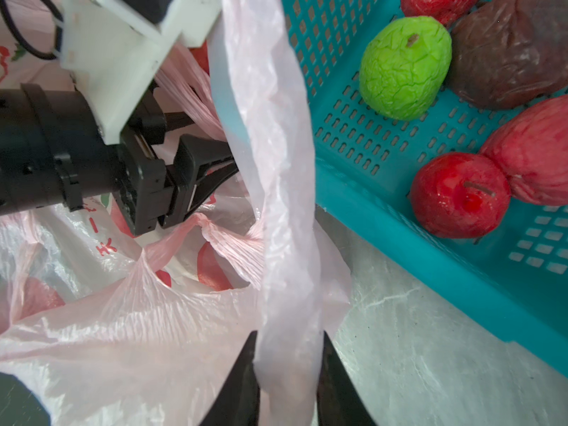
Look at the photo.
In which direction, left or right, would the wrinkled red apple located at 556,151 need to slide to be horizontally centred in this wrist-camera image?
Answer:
Left.
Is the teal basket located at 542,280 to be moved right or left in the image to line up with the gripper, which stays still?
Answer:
Left.
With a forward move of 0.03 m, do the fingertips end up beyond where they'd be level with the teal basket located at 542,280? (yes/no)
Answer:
No.
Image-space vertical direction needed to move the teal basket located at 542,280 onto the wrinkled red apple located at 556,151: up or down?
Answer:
Up.
